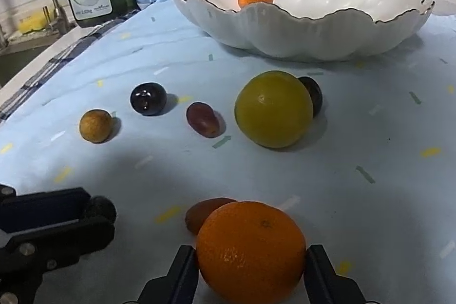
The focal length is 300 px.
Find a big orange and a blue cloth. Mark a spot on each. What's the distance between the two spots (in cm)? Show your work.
Big orange: at (250, 248), depth ≈ 10.6 cm
Blue cloth: at (429, 175), depth ≈ 16.7 cm
Gap in the image plane ≈ 11.6 cm
Depth gap = 16.7 - 10.6 = 6.1 cm
Straight-line distance = √(gap in the image plane² + depth gap²) = √(11.6² + 6.1²) = 13.1 cm
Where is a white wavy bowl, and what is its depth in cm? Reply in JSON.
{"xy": [294, 30], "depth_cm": 20.5}
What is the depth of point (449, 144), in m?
0.185
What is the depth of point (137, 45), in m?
0.311
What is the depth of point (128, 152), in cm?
19.6
